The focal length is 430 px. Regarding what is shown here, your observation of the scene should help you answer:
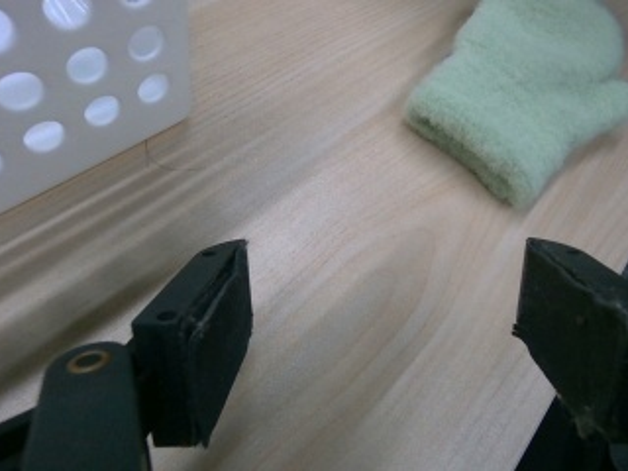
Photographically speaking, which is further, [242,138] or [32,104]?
[242,138]

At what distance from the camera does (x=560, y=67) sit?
16.3cm

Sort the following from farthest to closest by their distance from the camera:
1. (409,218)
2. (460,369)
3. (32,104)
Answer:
1. (409,218)
2. (460,369)
3. (32,104)

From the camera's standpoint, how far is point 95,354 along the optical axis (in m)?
0.07

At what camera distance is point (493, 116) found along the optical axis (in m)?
0.15

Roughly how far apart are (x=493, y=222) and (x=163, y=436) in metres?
0.13

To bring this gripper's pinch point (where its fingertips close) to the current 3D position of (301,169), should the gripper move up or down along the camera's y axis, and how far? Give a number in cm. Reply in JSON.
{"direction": "up", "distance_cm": 3.0}

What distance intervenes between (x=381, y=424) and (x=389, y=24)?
0.17 meters

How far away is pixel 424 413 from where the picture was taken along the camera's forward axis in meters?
0.12

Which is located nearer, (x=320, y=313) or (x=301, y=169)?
(x=320, y=313)

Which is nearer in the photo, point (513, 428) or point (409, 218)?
point (513, 428)

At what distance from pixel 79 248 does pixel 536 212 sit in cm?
15.4

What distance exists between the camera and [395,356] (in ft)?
0.40

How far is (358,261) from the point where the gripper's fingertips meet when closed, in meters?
0.02

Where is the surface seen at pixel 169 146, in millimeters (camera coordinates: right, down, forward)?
(-46, -29, 141)

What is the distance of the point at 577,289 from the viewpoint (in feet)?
0.22

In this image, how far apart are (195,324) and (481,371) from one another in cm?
9.2

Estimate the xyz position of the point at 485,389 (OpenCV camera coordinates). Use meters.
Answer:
(0.051, 0.046, 0.122)

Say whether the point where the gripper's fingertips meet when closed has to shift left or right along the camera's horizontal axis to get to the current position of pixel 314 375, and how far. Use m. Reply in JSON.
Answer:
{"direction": "left", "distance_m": 0.020}

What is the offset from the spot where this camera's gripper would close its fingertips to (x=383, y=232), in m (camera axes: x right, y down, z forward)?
(0.003, -0.009, 0.029)

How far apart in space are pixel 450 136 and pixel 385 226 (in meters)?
0.04

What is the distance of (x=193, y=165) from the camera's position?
0.14 metres

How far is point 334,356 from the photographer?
11.9 centimetres

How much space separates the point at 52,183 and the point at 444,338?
12.1 cm

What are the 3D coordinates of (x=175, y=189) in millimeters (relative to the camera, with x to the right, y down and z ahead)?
(-42, -14, 135)

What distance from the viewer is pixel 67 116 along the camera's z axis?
110 mm

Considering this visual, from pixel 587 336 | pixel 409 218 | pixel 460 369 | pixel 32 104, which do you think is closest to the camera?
pixel 587 336
